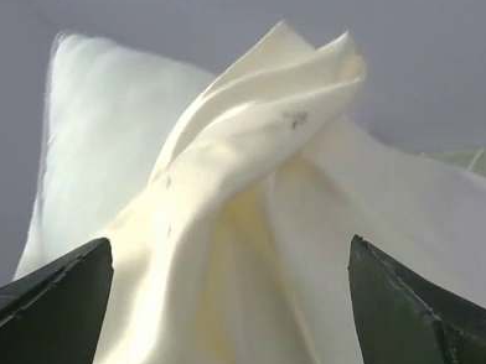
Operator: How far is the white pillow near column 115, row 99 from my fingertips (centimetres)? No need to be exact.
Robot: About 17 centimetres.
